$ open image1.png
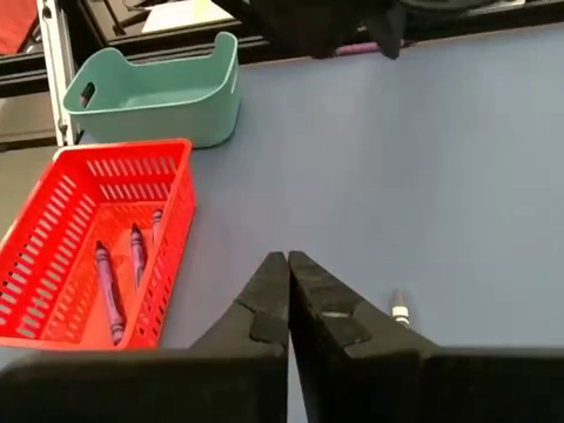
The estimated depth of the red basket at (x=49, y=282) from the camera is 255 mm.
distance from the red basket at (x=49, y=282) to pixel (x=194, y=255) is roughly 103 mm
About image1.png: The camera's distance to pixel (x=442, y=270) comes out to 244 mm.
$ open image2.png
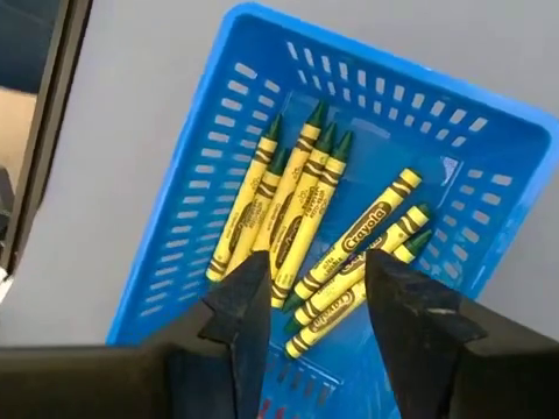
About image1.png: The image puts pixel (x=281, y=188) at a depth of 303 mm.
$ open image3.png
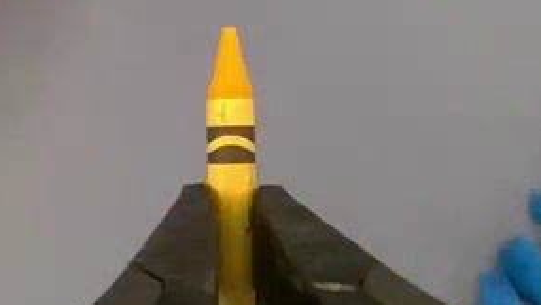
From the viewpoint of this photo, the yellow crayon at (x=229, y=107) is 107 mm away.
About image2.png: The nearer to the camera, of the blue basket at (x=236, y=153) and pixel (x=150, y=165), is the blue basket at (x=236, y=153).
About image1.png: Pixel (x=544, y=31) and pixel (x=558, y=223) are 225 mm apart.
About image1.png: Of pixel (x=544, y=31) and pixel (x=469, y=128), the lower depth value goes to pixel (x=469, y=128).
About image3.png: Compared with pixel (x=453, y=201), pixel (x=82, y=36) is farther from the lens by 51 mm.
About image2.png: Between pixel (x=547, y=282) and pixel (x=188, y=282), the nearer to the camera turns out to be pixel (x=547, y=282).
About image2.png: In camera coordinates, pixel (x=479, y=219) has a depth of 127 mm.
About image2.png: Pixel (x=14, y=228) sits 243 mm from the camera.
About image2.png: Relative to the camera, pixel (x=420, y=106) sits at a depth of 133 mm.
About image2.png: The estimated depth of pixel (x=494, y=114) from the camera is 112 mm.
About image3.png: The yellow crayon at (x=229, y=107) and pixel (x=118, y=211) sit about 136 mm from each other.
